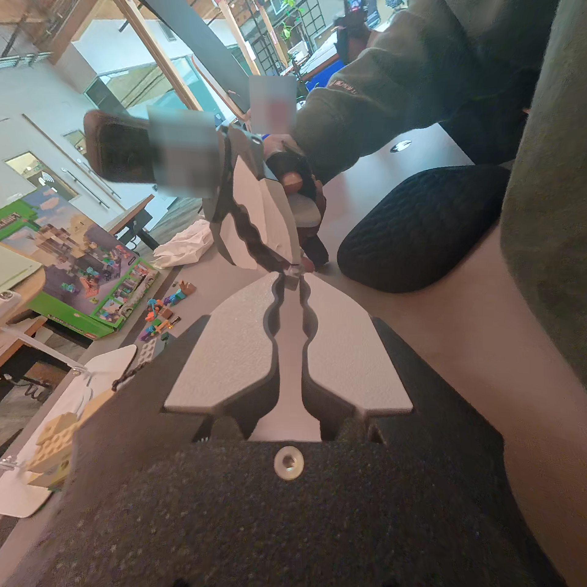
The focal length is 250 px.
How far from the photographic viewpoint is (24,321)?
1469 mm

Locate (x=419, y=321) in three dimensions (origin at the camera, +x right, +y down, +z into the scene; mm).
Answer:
(104, 23, 203)

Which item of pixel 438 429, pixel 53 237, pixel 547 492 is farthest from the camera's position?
pixel 53 237

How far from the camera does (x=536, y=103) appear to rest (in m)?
0.134

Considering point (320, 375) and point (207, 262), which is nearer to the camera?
point (320, 375)

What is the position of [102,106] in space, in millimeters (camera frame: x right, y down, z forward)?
(-3694, -3623, 4764)

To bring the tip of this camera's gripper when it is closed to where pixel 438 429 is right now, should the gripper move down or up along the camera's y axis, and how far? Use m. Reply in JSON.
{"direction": "down", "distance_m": 0.042}

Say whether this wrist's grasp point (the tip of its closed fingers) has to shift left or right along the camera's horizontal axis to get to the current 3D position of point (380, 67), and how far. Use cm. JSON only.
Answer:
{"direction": "right", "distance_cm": 8.6}

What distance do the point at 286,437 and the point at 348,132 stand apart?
0.963 ft

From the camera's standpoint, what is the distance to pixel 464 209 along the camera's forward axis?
9.11 inches

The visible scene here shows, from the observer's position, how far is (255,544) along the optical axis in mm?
39

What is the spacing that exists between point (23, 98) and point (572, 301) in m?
6.606

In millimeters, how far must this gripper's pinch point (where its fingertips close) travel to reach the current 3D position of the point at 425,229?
170

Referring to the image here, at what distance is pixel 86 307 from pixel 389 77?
0.603m

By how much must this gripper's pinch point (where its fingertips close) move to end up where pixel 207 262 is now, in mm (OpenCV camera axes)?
(-180, -56, 378)

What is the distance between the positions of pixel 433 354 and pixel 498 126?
30.58 inches

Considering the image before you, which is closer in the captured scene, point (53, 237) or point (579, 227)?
point (579, 227)

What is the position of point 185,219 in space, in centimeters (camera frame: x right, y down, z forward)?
(-186.3, -128.2, 425.8)

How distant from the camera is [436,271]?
0.214m

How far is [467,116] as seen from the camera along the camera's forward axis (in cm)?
60.1

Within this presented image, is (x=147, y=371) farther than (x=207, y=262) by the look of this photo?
No

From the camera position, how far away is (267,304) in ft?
0.331

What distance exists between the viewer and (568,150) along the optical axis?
0.118 m

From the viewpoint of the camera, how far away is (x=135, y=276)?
584 millimetres

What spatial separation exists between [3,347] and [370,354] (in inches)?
72.82

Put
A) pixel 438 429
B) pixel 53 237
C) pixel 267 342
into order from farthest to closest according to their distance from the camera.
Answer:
pixel 53 237 > pixel 267 342 > pixel 438 429

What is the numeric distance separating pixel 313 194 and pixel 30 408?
10.939ft
